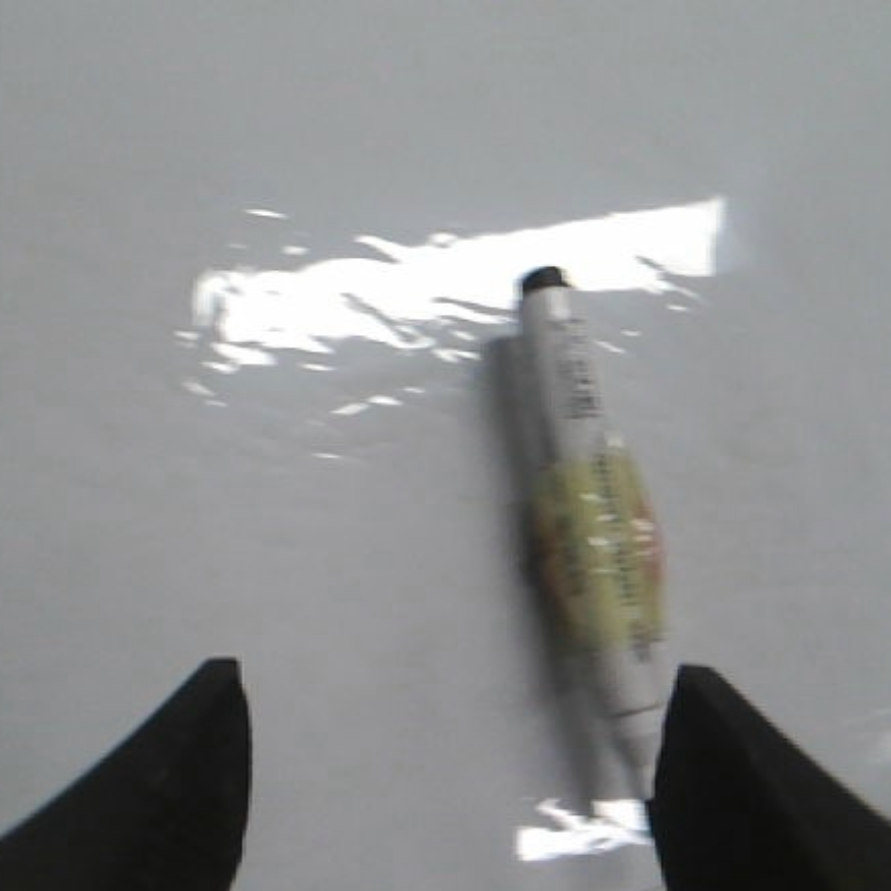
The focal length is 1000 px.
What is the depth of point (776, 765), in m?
0.090
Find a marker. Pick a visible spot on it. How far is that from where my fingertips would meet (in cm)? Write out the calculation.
Where the fingertips would meet: at (455, 733), depth ≈ 11.6 cm
Marker: at (590, 513), depth ≈ 23.3 cm
Forward = object depth − fingertip depth = 23.3 − 11.6 = 11.7 cm
Right of the fingertips ≈ 3.1 cm
Down from the fingertips ≈ -1.8 cm
Distance = √(forward² + right² + down²) = √(11.7² + 3.1² + (-1.8)²) = 12.2 cm
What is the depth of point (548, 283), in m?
0.254
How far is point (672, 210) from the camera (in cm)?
27.8
